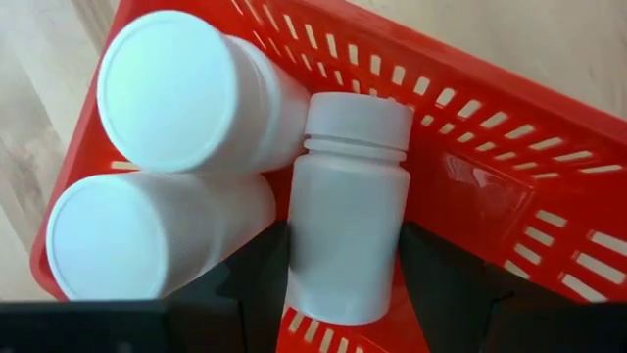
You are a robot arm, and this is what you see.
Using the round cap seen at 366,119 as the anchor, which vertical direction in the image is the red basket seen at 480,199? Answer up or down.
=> down
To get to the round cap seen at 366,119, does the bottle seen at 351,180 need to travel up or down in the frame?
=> up
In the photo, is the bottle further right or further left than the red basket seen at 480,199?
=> left
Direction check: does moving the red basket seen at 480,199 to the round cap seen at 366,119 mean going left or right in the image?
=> left
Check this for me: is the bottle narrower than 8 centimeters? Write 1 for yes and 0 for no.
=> 1
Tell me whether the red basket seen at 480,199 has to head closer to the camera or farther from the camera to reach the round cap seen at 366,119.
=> closer
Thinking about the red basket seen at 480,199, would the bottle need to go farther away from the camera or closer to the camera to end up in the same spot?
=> farther
